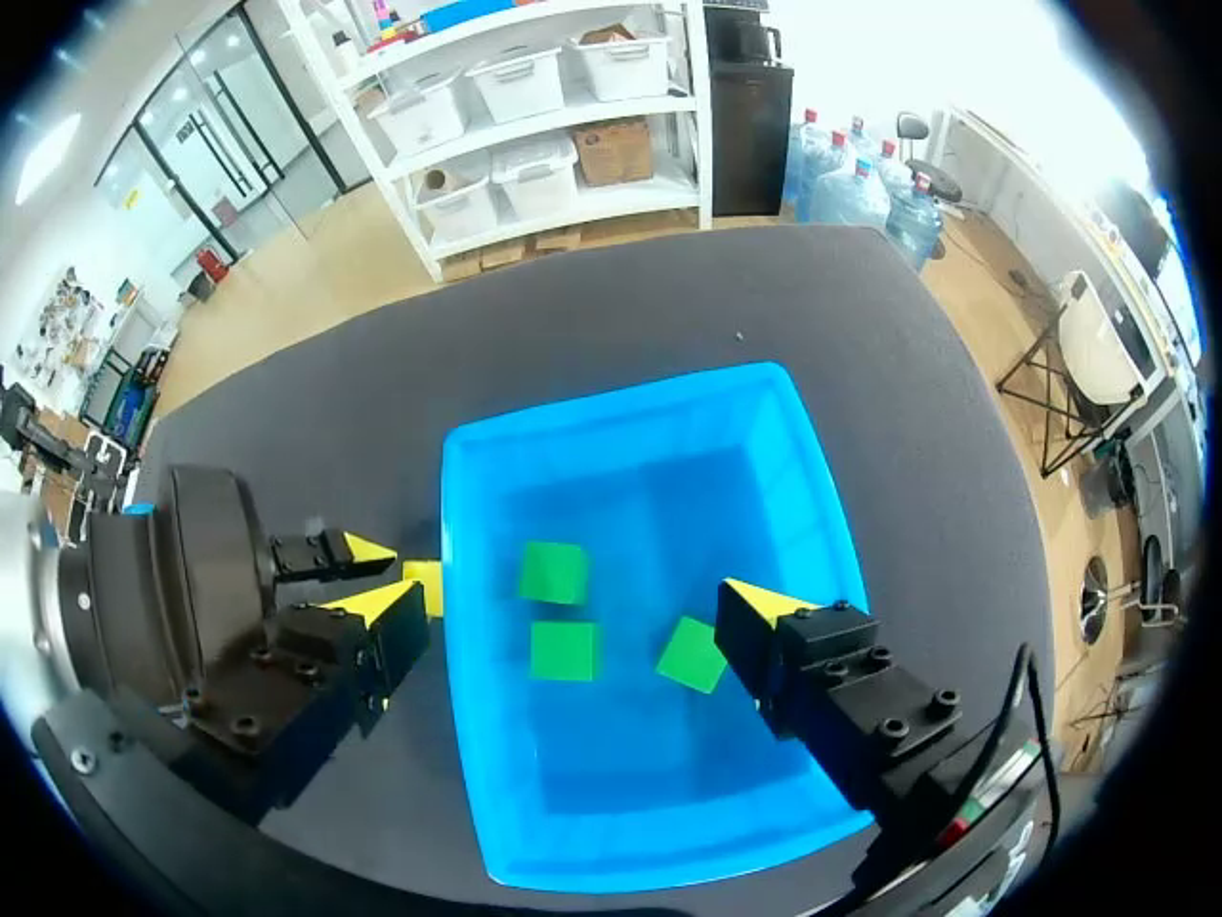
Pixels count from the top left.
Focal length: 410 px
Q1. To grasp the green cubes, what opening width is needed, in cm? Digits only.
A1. 3

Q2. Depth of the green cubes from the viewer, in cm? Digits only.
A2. 19

